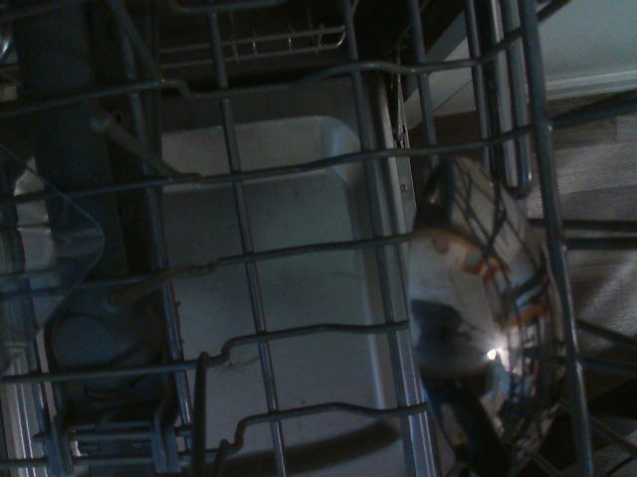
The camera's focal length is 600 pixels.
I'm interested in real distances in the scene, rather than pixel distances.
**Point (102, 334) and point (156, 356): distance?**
2.2 centimeters

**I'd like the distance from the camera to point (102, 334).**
23.0 centimeters

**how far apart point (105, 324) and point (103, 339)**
0.6 centimeters

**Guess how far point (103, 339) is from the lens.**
23.0 centimeters

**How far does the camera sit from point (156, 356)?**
23.6 centimeters

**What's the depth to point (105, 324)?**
23.0 centimeters

